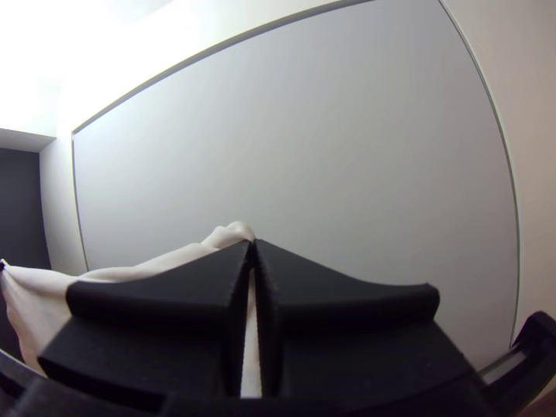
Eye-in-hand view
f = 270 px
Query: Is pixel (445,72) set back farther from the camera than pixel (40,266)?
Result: No.
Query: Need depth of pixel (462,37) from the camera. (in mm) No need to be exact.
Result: Around 578 mm.
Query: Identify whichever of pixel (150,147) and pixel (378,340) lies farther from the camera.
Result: Pixel (150,147).
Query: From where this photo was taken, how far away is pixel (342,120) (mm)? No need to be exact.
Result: Around 736 mm.
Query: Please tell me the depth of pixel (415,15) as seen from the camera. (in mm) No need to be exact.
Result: Around 624 mm.
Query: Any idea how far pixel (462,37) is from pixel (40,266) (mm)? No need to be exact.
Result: Around 2511 mm.
